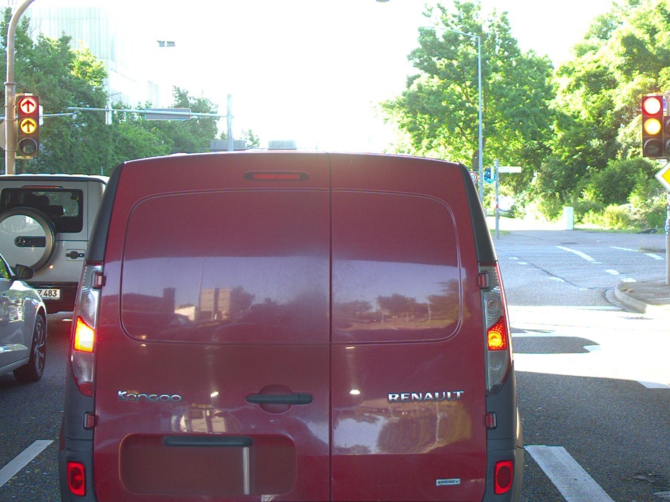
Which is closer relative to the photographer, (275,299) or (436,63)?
(275,299)

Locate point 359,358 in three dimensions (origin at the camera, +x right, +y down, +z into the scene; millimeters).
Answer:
(85, 378, 5052)

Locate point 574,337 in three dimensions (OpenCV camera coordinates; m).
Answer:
(2.94, 1.06, 17.58)

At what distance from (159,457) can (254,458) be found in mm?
341

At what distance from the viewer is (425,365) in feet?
16.7

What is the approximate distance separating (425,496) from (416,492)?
0.04m

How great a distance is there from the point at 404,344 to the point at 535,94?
67.5 meters

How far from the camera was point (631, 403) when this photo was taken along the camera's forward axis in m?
11.9

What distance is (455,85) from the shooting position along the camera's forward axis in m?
72.8

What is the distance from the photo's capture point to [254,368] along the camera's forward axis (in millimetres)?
5077

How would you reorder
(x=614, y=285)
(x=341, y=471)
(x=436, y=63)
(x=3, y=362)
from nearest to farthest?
(x=341, y=471), (x=3, y=362), (x=614, y=285), (x=436, y=63)

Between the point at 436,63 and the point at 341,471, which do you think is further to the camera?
the point at 436,63

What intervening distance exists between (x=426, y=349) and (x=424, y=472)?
43cm

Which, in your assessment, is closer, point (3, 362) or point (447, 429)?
point (447, 429)

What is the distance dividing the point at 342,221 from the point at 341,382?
0.57 m

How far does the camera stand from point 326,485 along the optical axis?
16.6 ft

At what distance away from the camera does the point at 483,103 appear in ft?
247

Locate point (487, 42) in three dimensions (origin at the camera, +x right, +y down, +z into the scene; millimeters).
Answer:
(7743, -10588, 72935)

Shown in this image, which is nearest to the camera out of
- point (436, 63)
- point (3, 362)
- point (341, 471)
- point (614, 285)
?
point (341, 471)

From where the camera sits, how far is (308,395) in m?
5.08

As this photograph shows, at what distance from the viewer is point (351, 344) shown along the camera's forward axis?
5.06m

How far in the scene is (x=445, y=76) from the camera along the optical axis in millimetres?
73638

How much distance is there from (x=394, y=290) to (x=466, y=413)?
51 cm
